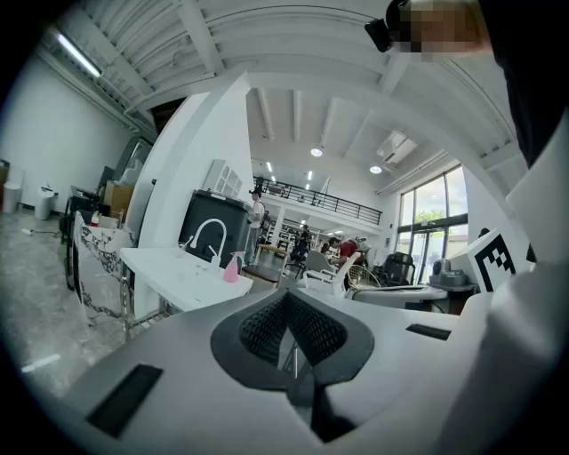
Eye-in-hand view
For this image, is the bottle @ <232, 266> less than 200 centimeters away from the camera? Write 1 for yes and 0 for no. 1
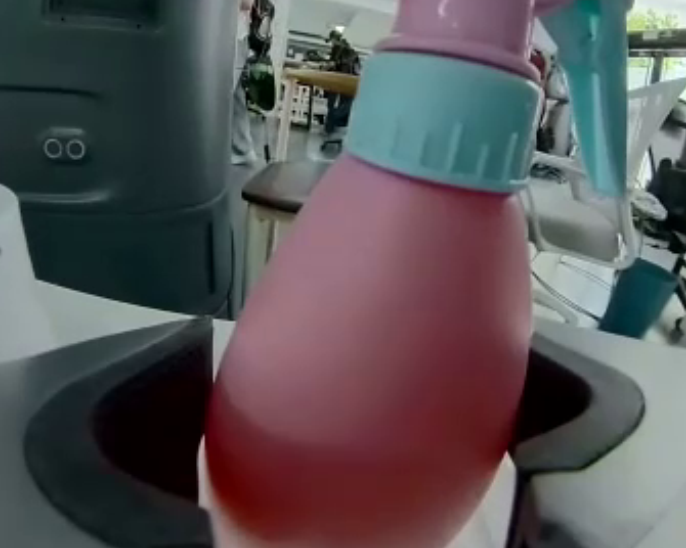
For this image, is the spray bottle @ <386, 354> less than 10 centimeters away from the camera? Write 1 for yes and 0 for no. 1
